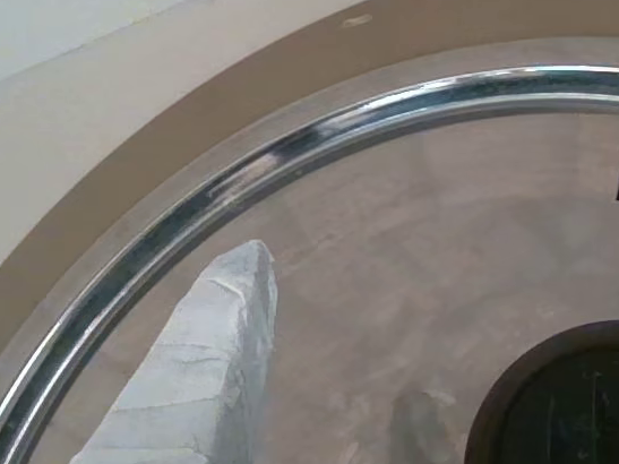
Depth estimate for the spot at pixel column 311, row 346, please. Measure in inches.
6.7
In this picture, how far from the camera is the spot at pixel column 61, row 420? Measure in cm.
18.5
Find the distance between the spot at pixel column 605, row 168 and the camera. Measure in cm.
16.5
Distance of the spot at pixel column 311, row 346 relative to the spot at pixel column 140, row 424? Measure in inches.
3.4
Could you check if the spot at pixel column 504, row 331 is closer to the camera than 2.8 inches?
No
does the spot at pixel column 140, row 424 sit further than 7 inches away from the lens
No
